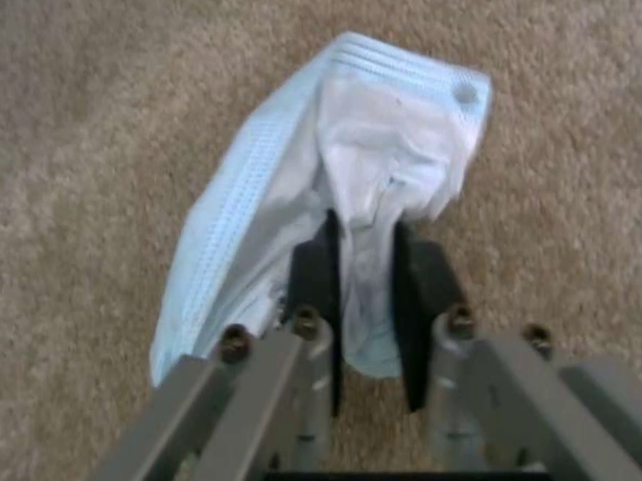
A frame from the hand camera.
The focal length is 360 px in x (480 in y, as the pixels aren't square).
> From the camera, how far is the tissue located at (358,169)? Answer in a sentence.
It's 4.9 inches away.
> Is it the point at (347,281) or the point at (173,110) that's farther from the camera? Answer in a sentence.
My answer is the point at (173,110).
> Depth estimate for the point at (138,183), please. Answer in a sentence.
I'd say 6.0 inches.
